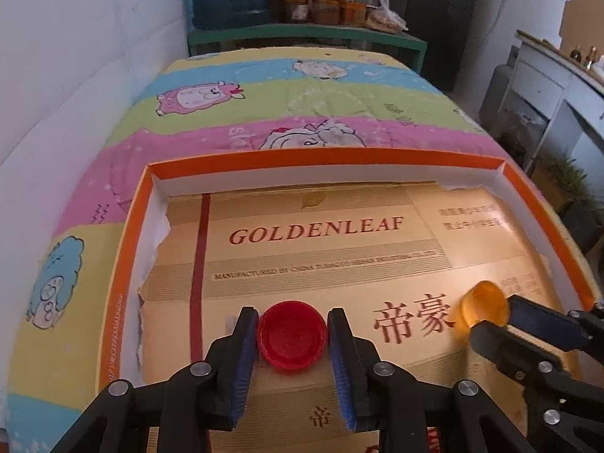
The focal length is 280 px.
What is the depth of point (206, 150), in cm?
23.1
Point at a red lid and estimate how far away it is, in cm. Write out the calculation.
Pixel: (291, 330)
Edges: (292, 300), (292, 370)
Span in the image = 370 - 300 = 70 px
Real span ≈ 3.1 cm
Distance from the camera = focal length · real span / span in the image = 280 · 3.1 / 70 = 12.4 cm
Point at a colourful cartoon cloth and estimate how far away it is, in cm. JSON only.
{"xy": [278, 97], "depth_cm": 30.7}
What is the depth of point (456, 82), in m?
1.741
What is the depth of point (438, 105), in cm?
34.1
